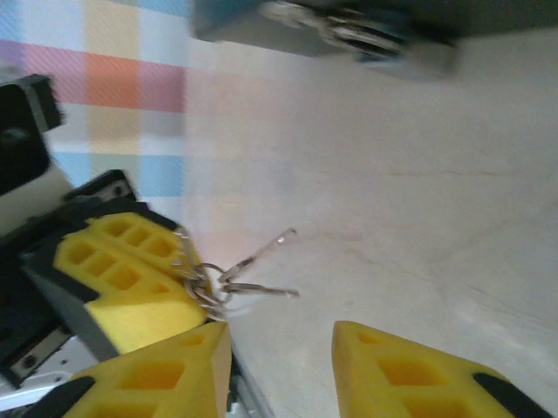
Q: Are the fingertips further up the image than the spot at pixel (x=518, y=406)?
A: Yes.
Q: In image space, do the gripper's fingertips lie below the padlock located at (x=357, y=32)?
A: Yes.
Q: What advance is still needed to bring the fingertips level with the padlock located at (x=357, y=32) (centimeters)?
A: 7.6 cm.
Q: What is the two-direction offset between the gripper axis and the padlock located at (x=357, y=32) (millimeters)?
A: 29 mm to the right and 76 mm up.
